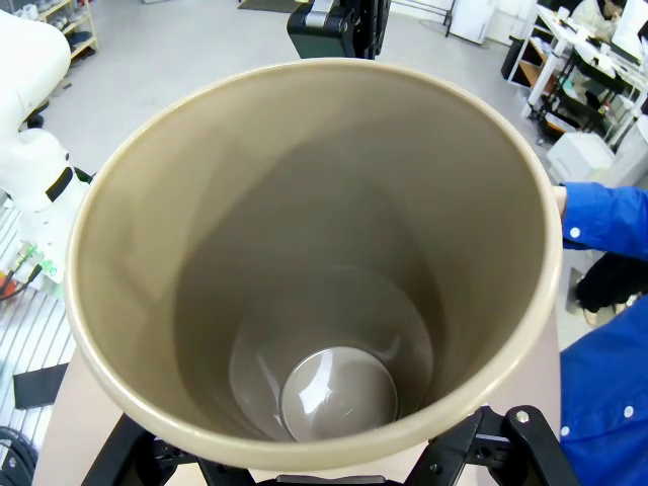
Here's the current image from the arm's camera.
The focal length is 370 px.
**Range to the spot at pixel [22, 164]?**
35.0 centimeters

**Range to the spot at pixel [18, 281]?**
49.2 centimeters

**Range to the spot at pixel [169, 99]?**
194.9 centimeters

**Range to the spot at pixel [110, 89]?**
199.0 centimeters

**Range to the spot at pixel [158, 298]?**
10.9 centimeters

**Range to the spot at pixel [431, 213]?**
12.6 centimeters

